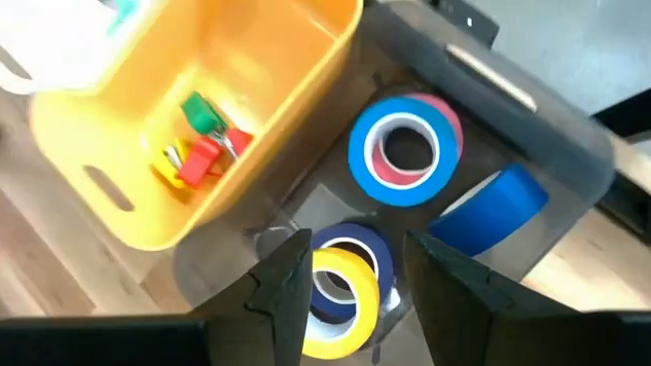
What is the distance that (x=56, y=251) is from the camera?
306mm

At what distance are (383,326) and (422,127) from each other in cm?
13.9

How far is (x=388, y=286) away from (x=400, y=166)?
7.8 centimetres

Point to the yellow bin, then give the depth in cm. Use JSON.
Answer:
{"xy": [303, 61], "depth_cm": 25.6}

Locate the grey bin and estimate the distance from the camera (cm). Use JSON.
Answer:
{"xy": [556, 133], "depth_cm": 16.1}

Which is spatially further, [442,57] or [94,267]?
[94,267]

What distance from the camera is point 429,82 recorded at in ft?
0.727

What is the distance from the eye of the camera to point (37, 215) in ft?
1.029

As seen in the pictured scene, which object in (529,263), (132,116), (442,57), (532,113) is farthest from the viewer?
(132,116)

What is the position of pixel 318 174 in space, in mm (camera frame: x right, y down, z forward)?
(-5, -7, 251)

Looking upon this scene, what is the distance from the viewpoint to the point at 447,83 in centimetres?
20.5

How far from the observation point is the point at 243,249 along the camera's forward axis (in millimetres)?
263

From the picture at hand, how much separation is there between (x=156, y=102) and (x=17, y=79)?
0.087m

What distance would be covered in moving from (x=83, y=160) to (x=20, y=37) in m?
0.152

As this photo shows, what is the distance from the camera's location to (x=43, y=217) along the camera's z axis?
31.2cm

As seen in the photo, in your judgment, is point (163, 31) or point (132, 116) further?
point (132, 116)

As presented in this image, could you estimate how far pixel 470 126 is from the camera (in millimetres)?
225

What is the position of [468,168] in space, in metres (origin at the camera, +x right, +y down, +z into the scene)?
(0.098, -0.010, 0.225)

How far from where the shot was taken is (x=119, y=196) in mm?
222
